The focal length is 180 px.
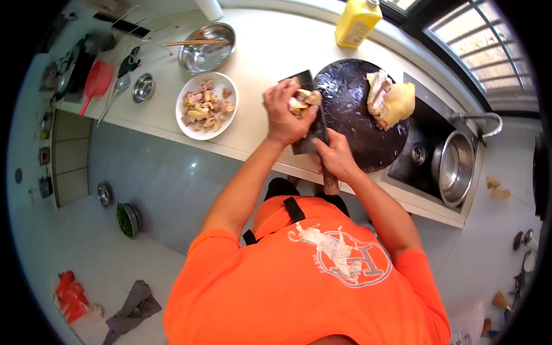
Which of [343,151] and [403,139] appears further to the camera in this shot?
[403,139]

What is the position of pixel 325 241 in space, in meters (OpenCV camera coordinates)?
(0.084, 0.118, 0.295)

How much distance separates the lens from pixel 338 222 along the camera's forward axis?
0.388 m

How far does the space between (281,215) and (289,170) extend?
15.6 centimetres

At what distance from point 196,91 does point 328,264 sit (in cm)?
60.9

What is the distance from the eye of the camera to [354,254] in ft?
0.931

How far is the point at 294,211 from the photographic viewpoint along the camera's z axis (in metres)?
0.435

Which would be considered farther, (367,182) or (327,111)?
(327,111)

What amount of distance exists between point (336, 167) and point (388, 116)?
0.838 ft

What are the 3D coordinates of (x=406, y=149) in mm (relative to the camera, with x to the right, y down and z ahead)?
(639, -129, 704)

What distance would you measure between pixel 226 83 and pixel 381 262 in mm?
622

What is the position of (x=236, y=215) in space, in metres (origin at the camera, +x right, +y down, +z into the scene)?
(-0.087, 0.083, 0.357)

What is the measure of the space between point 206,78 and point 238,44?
0.584ft

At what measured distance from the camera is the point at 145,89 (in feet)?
1.826

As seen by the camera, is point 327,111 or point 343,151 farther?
point 327,111

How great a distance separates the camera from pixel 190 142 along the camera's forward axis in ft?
1.792

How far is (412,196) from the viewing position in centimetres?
54.6

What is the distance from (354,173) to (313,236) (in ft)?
0.524

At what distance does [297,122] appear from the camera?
37.3cm

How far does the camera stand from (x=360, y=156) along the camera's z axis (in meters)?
0.492

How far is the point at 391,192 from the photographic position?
1.803 ft
